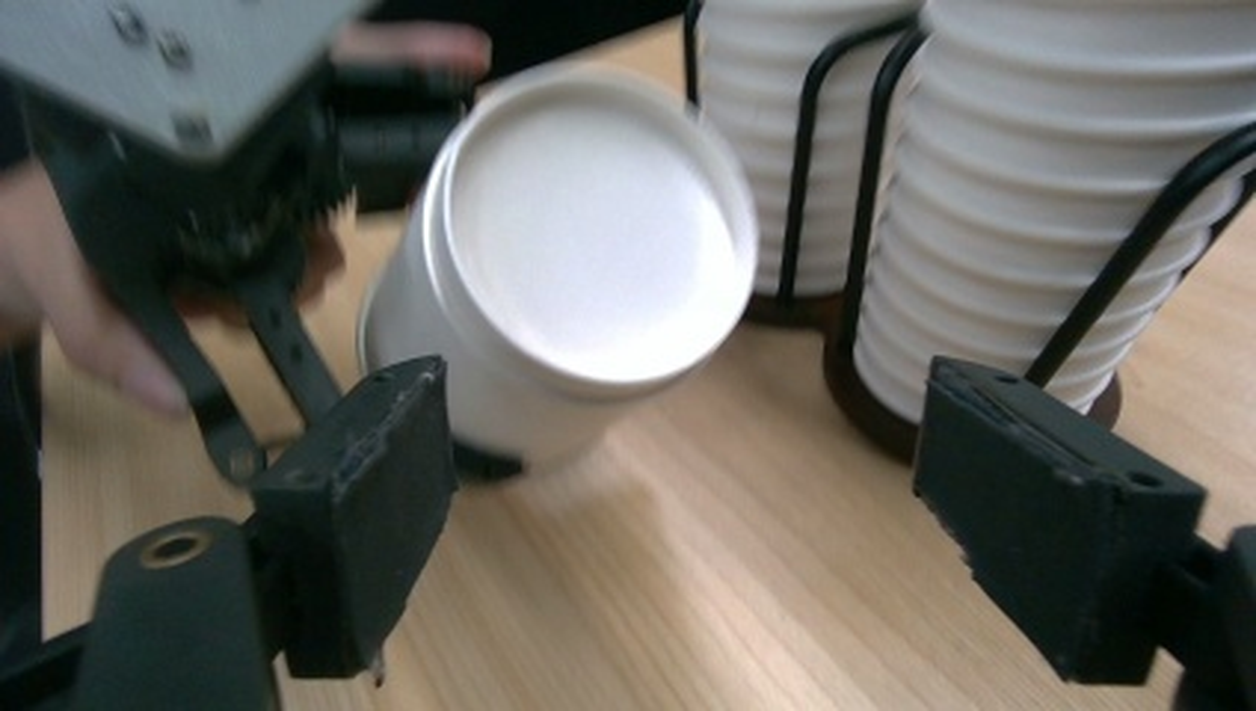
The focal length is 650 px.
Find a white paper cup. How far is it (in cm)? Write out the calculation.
Location: (570, 274)
Edges: (439, 166), (690, 369)
Apparent span = sqrt((690 - 439)**2 + (369 - 166)**2) = 323 px
Physical span ~ 7.2 cm
Distance from the camera = focal length * physical span / apparent span = 650 * 7.2 / 323 = 14.5 cm
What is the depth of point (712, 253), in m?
0.161
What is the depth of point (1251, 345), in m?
0.263
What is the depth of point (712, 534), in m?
0.228
